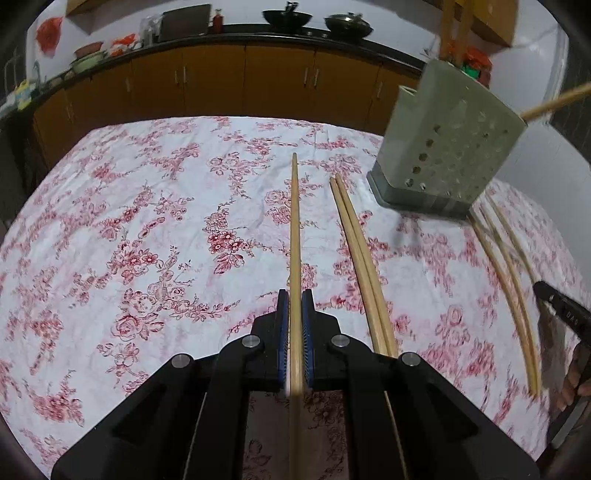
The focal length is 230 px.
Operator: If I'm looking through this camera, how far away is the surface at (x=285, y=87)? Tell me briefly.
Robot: About 109 centimeters from the camera.
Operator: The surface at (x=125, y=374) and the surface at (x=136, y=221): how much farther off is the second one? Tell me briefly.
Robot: Around 7 centimeters, I think.
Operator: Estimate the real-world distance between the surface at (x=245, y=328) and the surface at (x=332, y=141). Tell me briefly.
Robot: Looks like 25 centimeters.
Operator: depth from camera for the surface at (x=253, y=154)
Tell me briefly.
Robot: 23 centimeters or so.
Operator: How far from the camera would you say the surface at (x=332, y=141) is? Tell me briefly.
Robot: Approximately 27 centimeters.
